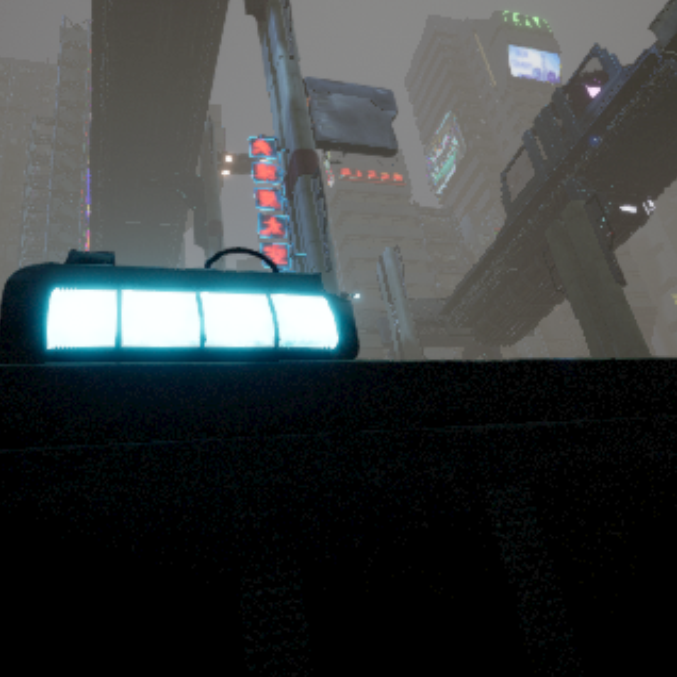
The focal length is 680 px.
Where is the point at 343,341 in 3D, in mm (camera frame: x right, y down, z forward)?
(26, 8, 2814)

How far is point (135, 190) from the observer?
41.3 metres

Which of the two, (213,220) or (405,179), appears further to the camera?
(405,179)

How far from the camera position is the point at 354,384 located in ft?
8.95

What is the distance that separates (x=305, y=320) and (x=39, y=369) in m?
0.97

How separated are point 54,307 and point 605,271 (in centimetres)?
2330

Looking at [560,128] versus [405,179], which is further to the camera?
[405,179]

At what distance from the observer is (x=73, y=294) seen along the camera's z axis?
255 cm

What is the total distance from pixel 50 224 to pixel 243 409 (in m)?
64.2

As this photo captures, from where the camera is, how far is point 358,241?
7114cm

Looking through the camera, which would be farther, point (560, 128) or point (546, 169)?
point (560, 128)

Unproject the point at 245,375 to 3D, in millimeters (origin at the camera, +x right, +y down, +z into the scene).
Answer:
(-345, 135, 2606)

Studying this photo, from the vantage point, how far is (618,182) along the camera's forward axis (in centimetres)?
2689

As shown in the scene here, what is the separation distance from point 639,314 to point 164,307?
3236 inches

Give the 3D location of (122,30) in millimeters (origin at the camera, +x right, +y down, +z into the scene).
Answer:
(-10028, -14371, 31397)

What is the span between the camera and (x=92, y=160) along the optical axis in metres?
39.6

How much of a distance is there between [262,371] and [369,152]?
2348 centimetres

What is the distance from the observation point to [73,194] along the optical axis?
6617 centimetres

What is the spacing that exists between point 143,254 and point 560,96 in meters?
30.2

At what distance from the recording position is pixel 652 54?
2253 centimetres

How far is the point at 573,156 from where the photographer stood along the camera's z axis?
26.7m

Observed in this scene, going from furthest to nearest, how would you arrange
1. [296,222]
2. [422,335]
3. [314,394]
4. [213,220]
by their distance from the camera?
1. [422,335]
2. [213,220]
3. [296,222]
4. [314,394]

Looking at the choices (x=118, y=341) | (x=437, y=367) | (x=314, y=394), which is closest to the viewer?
(x=118, y=341)
